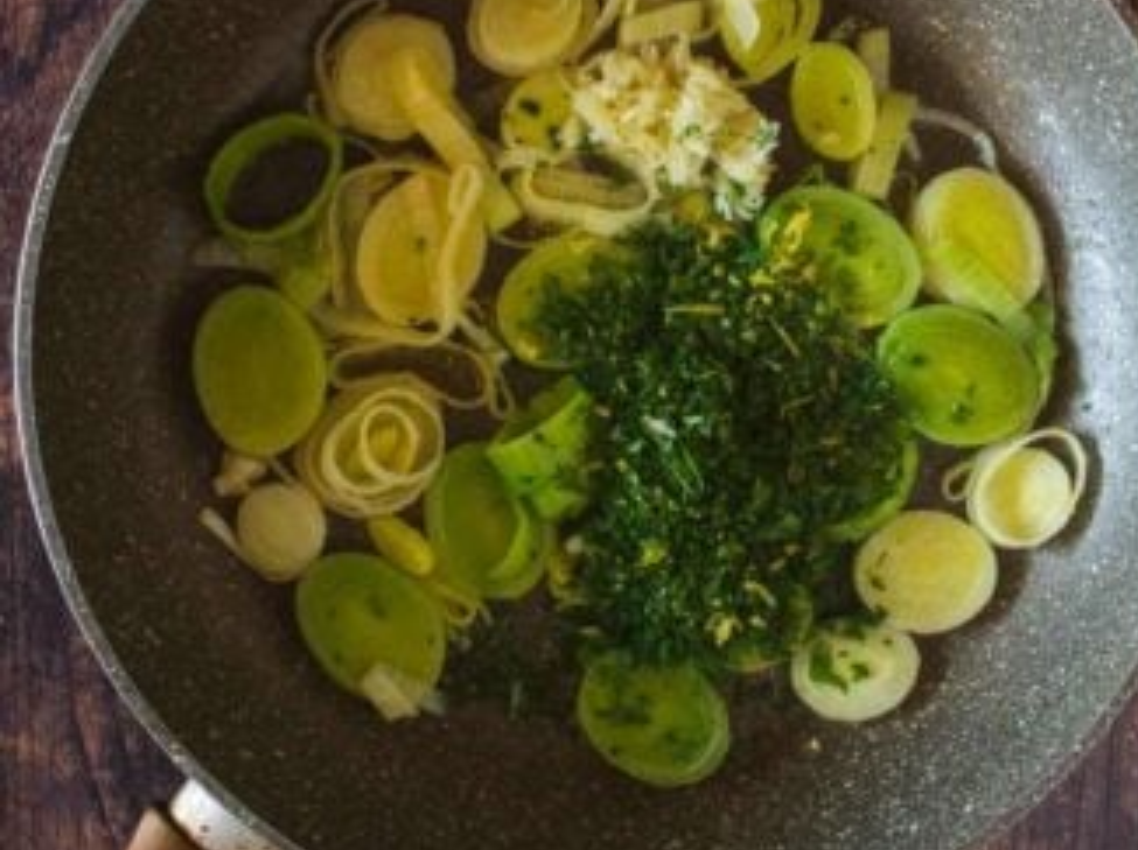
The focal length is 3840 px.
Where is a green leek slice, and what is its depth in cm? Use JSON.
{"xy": [257, 372], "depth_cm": 86.2}
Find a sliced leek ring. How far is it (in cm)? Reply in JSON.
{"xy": [421, 246], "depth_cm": 86.7}
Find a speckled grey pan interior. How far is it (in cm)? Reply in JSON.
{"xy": [533, 778], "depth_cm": 88.3}
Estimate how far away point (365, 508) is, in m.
0.868
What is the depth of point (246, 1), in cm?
85.7
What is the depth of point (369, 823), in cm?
86.8
